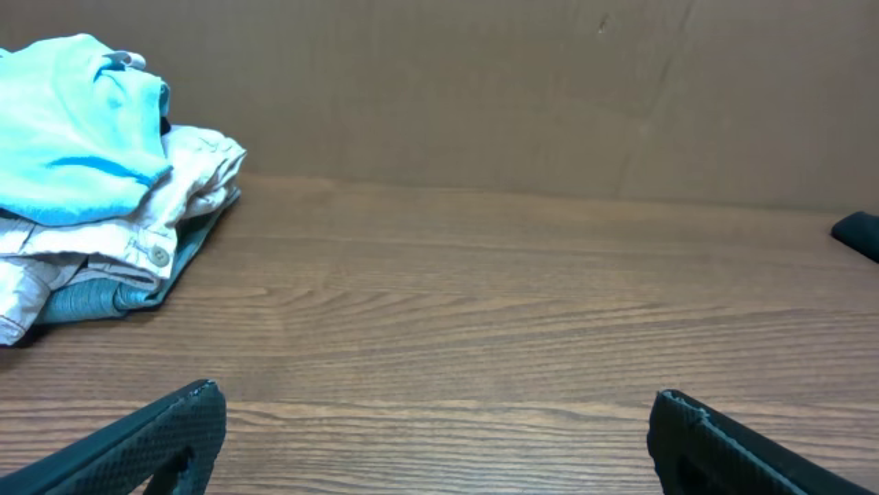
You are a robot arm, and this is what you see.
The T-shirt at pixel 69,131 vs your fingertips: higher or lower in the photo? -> higher
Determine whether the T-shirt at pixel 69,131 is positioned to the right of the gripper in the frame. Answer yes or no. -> no
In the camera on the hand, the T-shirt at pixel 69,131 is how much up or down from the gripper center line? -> up by 1.0 centimeters
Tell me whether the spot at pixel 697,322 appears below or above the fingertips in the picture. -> above
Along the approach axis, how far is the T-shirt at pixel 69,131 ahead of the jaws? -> 23.8 centimeters
